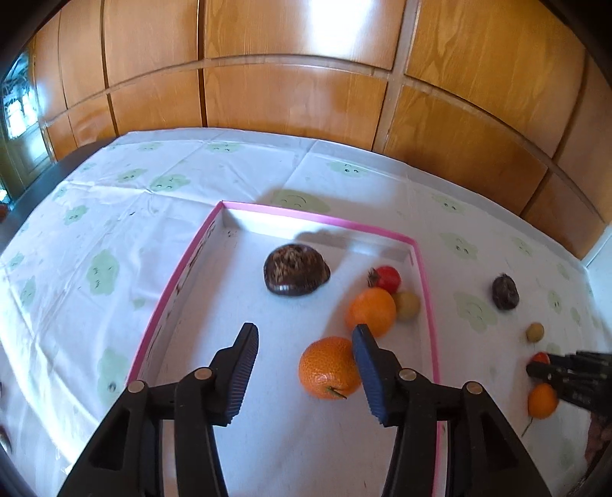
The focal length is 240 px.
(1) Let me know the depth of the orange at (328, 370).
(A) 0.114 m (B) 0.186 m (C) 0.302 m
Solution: A
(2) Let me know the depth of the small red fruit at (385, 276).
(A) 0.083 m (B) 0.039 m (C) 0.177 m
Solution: C
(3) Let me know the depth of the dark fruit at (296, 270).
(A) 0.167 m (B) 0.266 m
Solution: A
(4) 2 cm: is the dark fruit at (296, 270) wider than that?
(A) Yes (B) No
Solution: A
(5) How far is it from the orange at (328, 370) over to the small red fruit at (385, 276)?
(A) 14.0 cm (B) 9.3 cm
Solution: B
